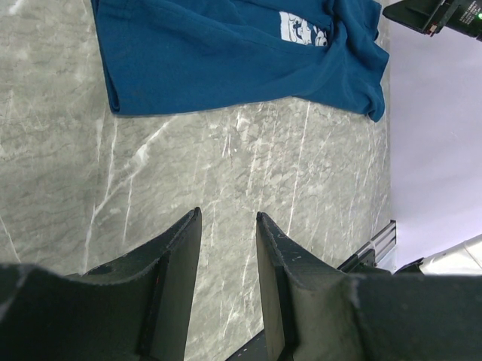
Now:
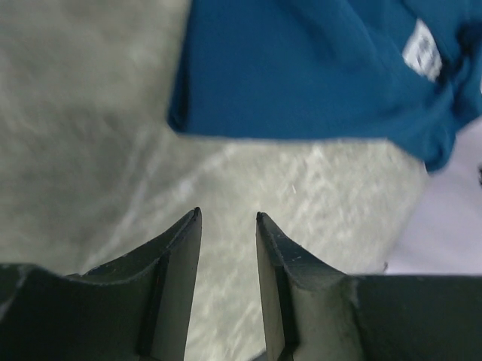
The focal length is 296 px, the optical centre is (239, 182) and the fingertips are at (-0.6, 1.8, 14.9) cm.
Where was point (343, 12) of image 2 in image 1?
[193, 18]
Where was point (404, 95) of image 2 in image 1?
[294, 60]
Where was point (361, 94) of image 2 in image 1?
[253, 69]
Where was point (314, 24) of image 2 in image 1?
[181, 32]
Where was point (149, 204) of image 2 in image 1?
[121, 169]
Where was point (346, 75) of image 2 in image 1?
[231, 58]
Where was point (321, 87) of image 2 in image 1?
[214, 70]
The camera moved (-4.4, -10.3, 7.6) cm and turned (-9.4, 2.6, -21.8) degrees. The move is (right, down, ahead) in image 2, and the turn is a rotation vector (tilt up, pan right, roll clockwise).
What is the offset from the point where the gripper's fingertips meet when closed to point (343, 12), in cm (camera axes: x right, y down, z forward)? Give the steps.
Same point in image 1: (193, 18)
Lens distortion: small
Without the rotation = (193, 18) rotated by (9.4, -2.6, 21.8) degrees = (255, -61)
Parallax in x = 255 − 343 = -88 px
Pixels from centre = 255 − 239 = 16 px
Depth = (focal length × move right − pixels from centre × move ahead) / parallax = (296 × (-4.4) − 16 × 7.6) / (-88) = (-1302.4 − 121.6) / (-88) = -1424 / (-88) = 16.2 cm
Right of the camera ≈ 5.7 cm
Down from the camera ≈ -9.5 cm
Offset = (right, down, depth) − fingertips = (5.7, -9.5, 16.2) − (-0.6, 1.8, 14.9) = (6.3, -11.3, 1.3) cm
Between the fingers? no
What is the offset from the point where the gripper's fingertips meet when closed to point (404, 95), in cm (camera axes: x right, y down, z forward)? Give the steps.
Same point in image 1: (294, 60)
Lens distortion: small
Without the rotation = (294, 60) rotated by (9.4, -2.6, 21.8) degrees = (338, 31)
Parallax in x = 338 − 404 = -66 px
Pixels from centre = 338 − 239 = 99 px
Depth = (focal length × move right − pixels from centre × move ahead) / parallax = (296 × (-4.4) − 99 × 7.6) / (-66) = (-1302.4 − 752.4) / (-66) = -2054.8 / (-66) = 31.1 cm
Right of the camera ≈ 17.5 cm
Down from the camera ≈ -9.3 cm
Offset = (right, down, depth) − fingertips = (17.5, -9.3, 31.1) − (-0.6, 1.8, 14.9) = (18.1, -11.1, 16.2) cm
Between the fingers? no
